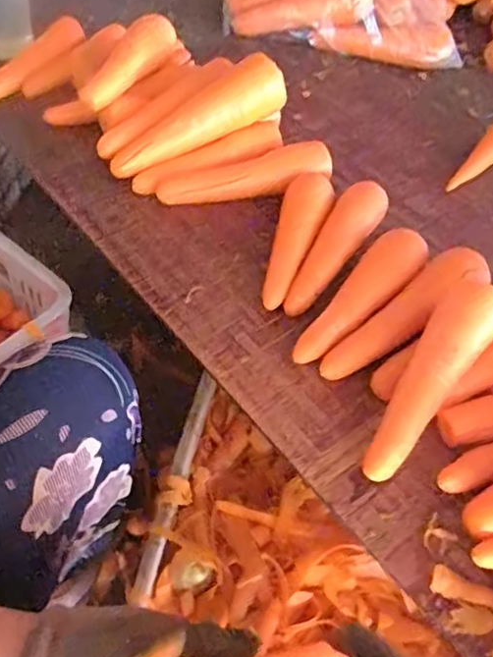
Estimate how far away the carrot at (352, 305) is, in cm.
56.3
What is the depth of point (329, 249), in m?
0.58
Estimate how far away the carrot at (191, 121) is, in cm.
65.7
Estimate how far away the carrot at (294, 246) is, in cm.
60.5
